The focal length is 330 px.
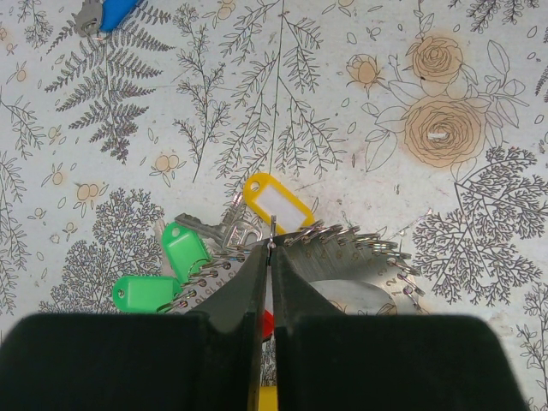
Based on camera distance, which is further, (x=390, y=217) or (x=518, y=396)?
(x=390, y=217)

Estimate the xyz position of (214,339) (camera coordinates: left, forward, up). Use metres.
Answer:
(0.008, 0.041, -0.016)

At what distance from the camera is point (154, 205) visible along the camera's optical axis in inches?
8.18

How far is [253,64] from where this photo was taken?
8.06 inches

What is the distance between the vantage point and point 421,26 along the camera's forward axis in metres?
0.186

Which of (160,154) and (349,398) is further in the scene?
(160,154)

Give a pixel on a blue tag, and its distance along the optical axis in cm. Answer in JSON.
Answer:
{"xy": [107, 13], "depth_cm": 22.7}

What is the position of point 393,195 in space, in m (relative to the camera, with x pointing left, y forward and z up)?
(-0.063, 0.179, 0.008)

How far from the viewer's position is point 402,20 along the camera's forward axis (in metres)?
0.189

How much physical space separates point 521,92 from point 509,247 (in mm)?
80

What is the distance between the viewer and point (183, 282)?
194 mm

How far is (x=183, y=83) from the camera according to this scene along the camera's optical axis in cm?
21.4

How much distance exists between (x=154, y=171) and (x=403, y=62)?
16.2cm

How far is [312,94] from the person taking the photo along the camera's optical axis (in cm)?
19.5

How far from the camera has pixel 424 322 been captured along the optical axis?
0.111 feet

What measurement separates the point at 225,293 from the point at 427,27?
185mm

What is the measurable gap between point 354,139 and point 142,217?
137 millimetres

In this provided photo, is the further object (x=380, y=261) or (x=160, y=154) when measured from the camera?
(x=160, y=154)

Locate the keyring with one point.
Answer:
[360, 257]
